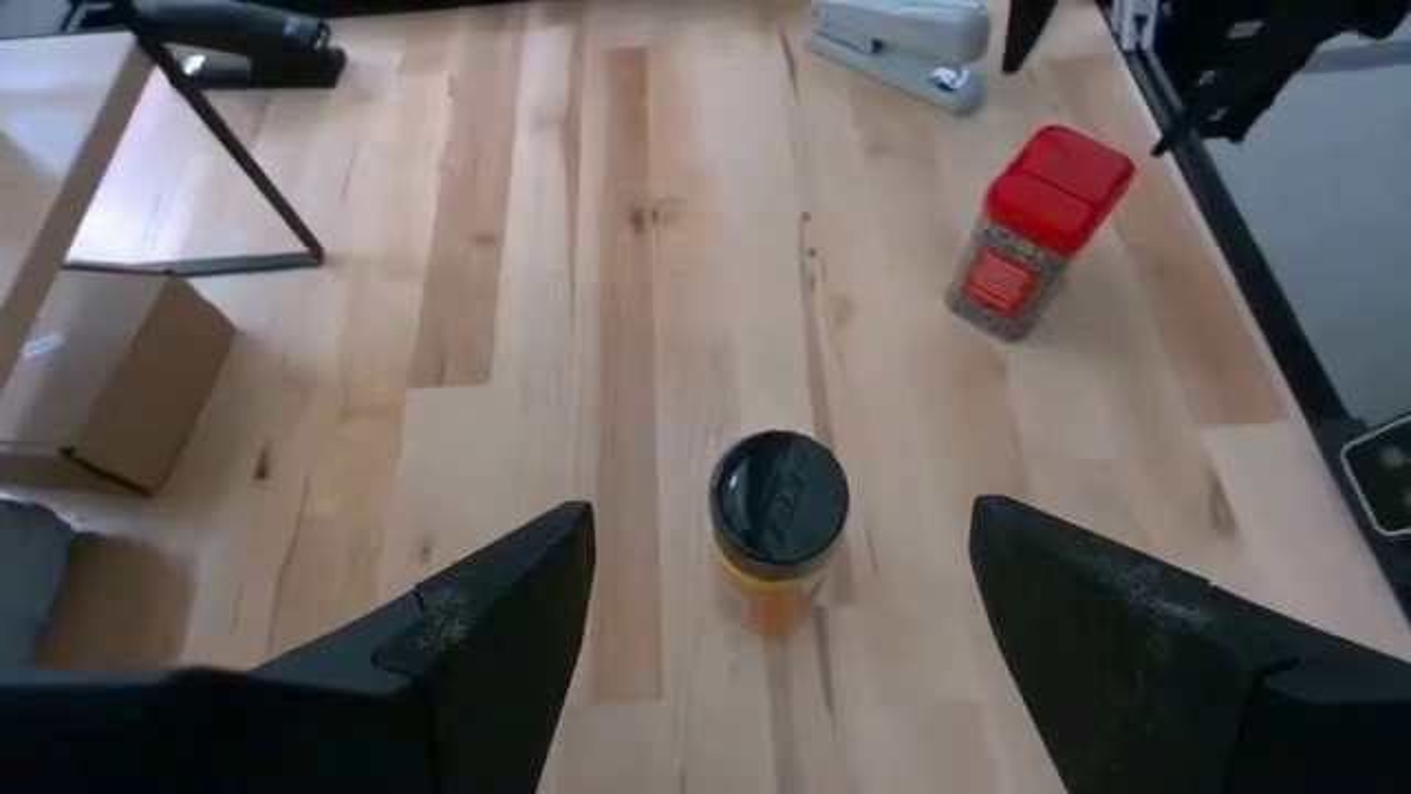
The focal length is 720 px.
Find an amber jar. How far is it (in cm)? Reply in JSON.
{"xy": [777, 481], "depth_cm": 22.6}
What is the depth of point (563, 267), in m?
0.410
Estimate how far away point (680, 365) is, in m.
0.377
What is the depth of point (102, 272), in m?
0.356
